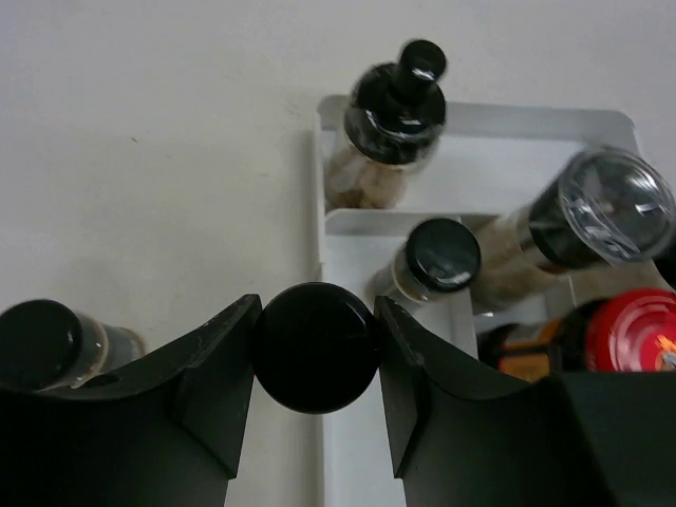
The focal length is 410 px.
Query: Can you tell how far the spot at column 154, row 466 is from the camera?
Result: 0.063 m
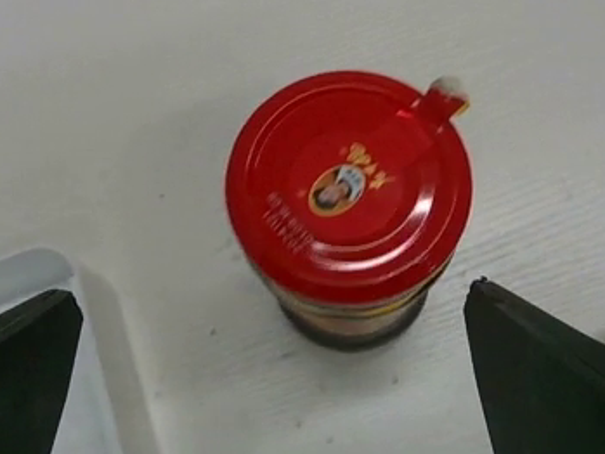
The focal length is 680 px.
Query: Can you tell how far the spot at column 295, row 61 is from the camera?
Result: 0.342 m
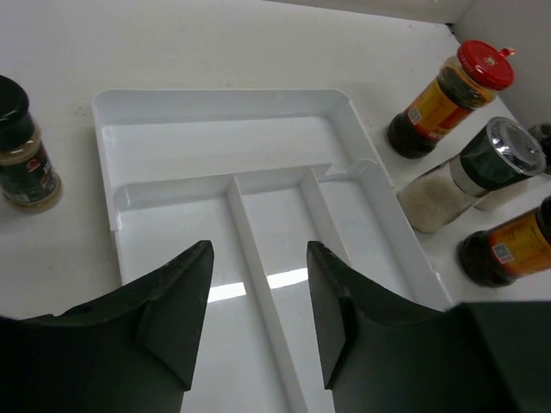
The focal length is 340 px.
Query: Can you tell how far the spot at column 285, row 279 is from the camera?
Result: 0.302 m
